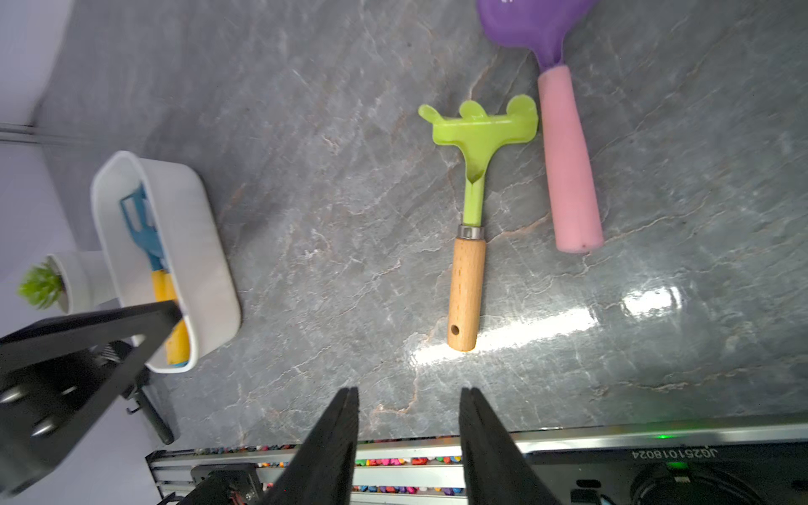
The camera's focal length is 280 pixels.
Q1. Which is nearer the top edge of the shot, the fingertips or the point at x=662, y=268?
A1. The point at x=662, y=268 is closer to the top edge than the fingertips.

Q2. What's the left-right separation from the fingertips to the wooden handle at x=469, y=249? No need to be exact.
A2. 4 cm to the right, approximately.

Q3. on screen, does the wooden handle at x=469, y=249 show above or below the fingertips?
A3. In the image, the wooden handle at x=469, y=249 is above the fingertips.

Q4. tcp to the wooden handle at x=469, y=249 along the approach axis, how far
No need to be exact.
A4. I'd say 12 cm.

